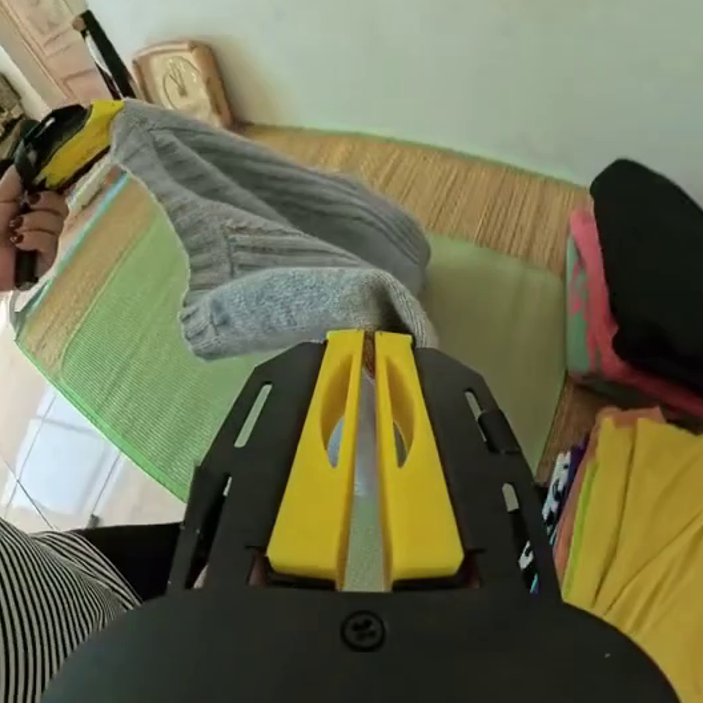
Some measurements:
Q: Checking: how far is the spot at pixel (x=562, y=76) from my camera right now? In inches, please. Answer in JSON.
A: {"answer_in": 20.4}
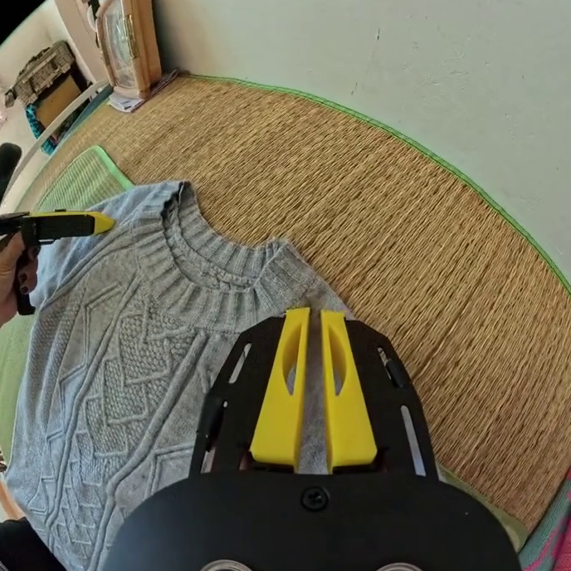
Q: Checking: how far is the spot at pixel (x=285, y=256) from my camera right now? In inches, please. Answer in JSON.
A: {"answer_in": 7.4}
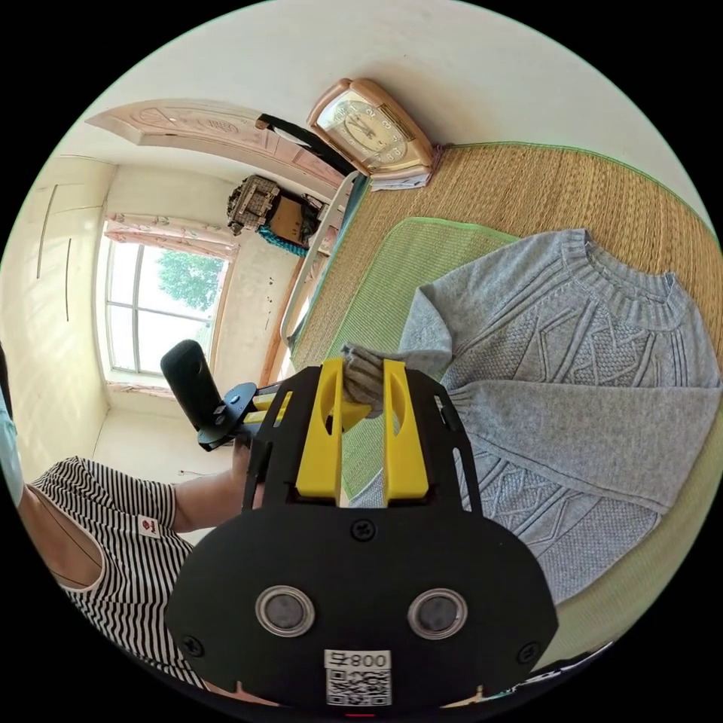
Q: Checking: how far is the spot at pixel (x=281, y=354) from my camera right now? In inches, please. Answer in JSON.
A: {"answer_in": 116.5}
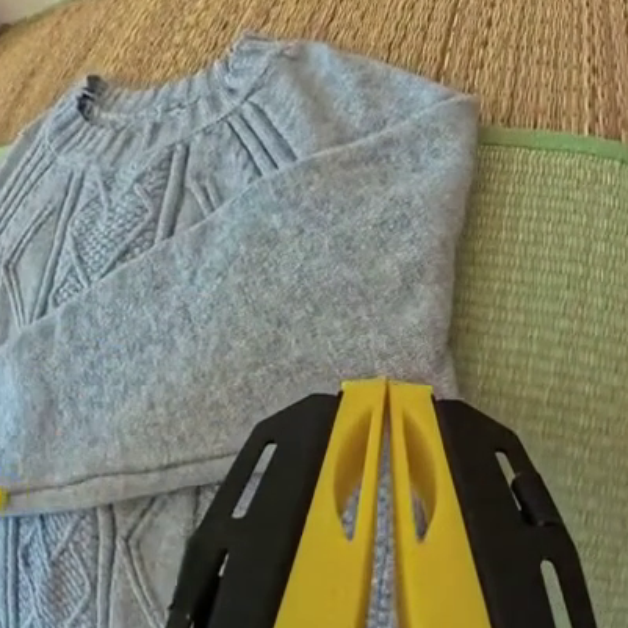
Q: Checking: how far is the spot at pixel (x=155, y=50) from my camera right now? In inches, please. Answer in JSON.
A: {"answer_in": 13.7}
